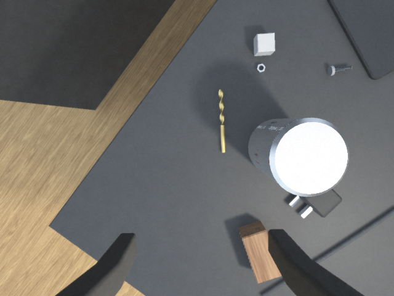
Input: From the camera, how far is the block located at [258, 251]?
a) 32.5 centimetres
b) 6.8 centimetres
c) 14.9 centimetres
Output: a
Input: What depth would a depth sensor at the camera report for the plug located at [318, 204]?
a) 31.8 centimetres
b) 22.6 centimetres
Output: a
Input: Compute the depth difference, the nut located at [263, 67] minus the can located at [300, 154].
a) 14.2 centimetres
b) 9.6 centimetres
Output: b
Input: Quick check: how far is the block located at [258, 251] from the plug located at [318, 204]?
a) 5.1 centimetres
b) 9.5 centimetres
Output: b
